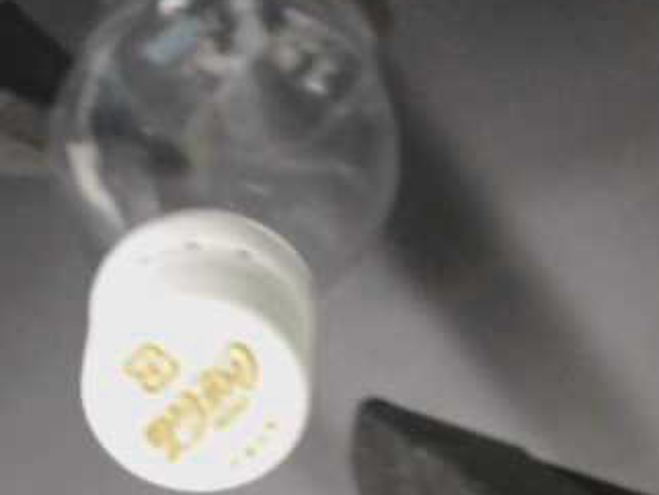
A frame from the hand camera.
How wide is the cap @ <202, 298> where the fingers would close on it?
3.0 cm
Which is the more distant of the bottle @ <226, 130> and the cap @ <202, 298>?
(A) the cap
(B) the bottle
B
